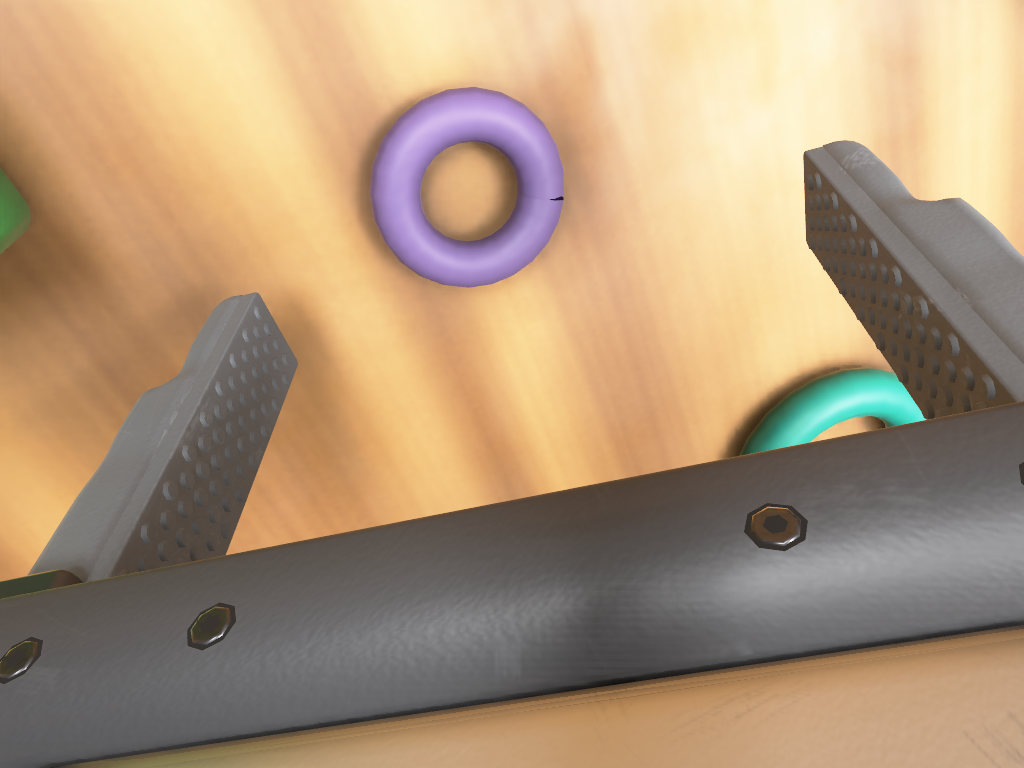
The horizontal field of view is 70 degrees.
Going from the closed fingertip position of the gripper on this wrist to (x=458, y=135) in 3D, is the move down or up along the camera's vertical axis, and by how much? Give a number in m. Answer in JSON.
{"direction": "up", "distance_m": 0.032}

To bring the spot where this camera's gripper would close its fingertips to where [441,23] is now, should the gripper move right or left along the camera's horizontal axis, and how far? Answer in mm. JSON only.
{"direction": "left", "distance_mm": 19}

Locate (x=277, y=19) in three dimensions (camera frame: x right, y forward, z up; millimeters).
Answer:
(-50, 155, 77)

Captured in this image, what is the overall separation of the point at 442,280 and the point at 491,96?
0.044 metres

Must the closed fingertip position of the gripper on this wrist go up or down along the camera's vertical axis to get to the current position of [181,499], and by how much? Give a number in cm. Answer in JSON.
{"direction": "down", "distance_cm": 4.2}

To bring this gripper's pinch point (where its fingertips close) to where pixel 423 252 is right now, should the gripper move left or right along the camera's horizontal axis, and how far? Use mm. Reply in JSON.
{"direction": "left", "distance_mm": 24}

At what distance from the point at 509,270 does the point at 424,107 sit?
4.3 centimetres

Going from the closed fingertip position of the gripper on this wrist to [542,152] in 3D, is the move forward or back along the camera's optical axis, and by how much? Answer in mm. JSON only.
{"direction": "forward", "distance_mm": 20}

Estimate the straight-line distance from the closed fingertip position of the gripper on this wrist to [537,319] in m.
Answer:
0.054

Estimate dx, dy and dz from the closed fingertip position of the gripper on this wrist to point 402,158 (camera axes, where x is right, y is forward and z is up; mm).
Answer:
(-27, 13, 26)

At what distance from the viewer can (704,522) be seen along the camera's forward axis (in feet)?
0.199

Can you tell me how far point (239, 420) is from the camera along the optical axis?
136mm

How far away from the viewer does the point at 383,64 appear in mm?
164

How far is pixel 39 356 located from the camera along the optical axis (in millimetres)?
175

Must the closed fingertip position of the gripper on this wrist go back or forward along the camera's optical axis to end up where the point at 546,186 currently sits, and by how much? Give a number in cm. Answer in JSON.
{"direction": "forward", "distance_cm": 2.4}

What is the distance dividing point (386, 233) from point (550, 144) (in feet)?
0.144

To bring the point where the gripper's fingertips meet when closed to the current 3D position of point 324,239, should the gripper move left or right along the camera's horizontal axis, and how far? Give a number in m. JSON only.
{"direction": "left", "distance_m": 0.049}

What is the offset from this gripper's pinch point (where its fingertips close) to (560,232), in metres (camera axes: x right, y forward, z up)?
(0.010, 0.043, 0.016)

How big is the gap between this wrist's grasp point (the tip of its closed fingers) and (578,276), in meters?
0.053

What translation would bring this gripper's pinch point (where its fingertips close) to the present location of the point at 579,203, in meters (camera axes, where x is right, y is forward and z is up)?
(0.015, 0.040, 0.023)
